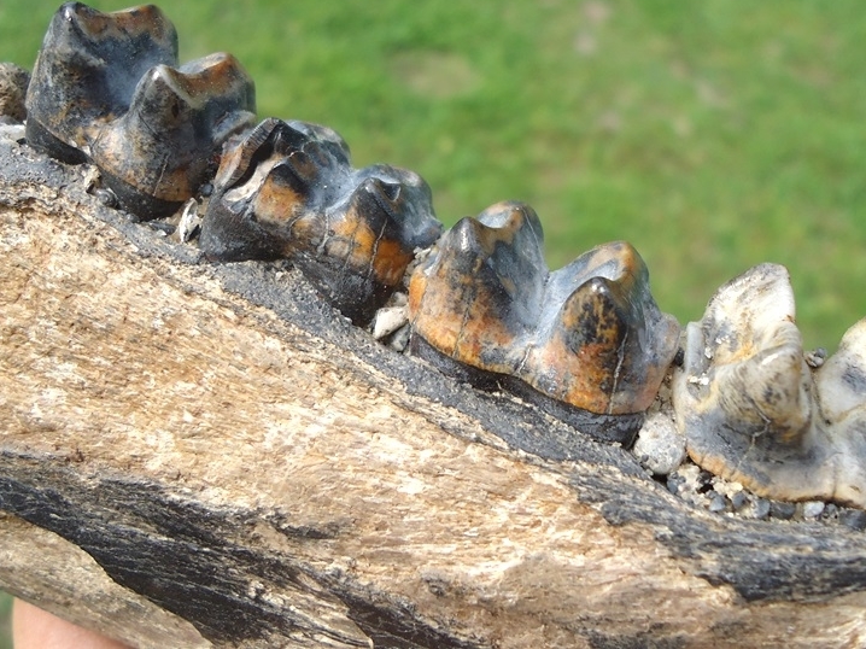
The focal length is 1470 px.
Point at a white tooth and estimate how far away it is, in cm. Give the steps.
Location: (753, 390)
Edges: (736, 279), (770, 496)
Size in the image = sqrt((770 - 736)**2 + (496 - 279)**2) = 220 px
Real size ~ 1.7 cm
Distance from the camera = focal length * real size / size in the image = 1470 * 1.7 / 220 = 11.4 cm
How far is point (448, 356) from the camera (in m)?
0.118
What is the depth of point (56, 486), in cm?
12.6
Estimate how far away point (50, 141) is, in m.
0.127
